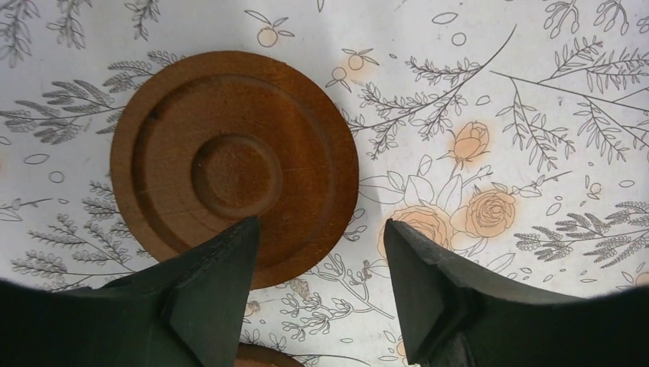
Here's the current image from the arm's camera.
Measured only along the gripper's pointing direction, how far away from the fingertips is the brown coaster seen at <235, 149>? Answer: Roughly 2.9 cm
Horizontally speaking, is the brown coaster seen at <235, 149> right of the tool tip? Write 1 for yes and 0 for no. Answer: 0
